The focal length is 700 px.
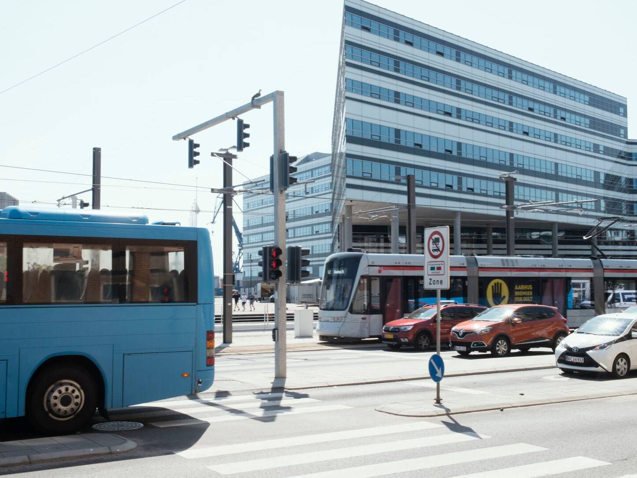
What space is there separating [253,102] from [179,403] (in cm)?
755

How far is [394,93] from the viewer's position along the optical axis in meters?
57.0

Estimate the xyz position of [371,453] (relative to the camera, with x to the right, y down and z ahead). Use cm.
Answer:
(62, 252, 824)

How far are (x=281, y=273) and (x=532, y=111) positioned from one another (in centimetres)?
5974

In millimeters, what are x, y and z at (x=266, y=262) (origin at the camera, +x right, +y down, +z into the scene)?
(-1158, 522, 15777)

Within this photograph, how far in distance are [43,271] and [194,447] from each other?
10.0ft

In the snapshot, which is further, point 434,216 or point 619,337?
point 434,216

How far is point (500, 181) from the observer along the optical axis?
66.6m

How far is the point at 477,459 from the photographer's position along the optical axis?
7.95 metres

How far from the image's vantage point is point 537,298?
97.3 feet

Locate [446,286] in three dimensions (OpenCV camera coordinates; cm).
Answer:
(208, 77, 1141)

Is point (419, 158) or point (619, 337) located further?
point (419, 158)

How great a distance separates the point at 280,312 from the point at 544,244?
2609 inches

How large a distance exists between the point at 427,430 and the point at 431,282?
120 inches

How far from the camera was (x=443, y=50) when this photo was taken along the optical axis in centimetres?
6159

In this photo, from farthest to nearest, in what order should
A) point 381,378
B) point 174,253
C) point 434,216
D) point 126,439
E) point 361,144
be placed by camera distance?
point 434,216 > point 361,144 > point 381,378 > point 174,253 > point 126,439

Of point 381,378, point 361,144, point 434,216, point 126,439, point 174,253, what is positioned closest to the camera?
point 126,439

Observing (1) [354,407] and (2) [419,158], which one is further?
(2) [419,158]

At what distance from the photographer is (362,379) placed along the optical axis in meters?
15.3

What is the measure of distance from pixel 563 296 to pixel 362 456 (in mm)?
24668

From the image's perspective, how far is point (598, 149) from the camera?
78.5 m

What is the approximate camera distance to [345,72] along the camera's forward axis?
177 feet

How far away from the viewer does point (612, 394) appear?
1308 centimetres
